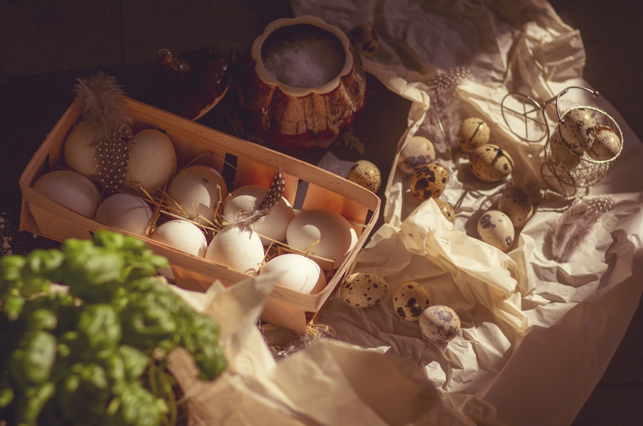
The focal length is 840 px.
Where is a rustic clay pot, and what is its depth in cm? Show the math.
Location: (302, 94)
Edge pixels: (293, 148), (310, 17)
Size in the image = sqrt((310 - 293)**2 + (148 - 17)**2) = 132 px
True size ~ 11.0 cm
Distance from the camera = focal length * true size / size in the image = 840 * 11.0 / 132 = 70.0 cm
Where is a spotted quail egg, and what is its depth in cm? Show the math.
Location: (516, 204)
Edge pixels: (507, 184), (524, 224)
Size in the image = sqrt((524 - 507)**2 + (224 - 184)**2) = 43 px
True size ~ 3.7 cm
Distance from the camera = focal length * true size / size in the image = 840 * 3.7 / 43 = 72.3 cm
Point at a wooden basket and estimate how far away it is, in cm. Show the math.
Location: (243, 173)
Edge pixels: (27, 166), (366, 235)
Size in the image = sqrt((366 - 27)**2 + (235 - 166)**2) = 346 px
True size ~ 26.3 cm
Distance from the camera = focal length * true size / size in the image = 840 * 26.3 / 346 = 63.8 cm
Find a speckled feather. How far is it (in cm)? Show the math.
Location: (106, 126)
Edge pixels: (97, 73), (116, 187)
Size in the image = sqrt((116 - 97)**2 + (187 - 73)**2) = 116 px
True size ~ 8.6 cm
Distance from the camera = focal length * true size / size in the image = 840 * 8.6 / 116 = 62.3 cm
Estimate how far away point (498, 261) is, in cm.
66.8
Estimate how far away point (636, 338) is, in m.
0.71
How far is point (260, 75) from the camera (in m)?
0.68
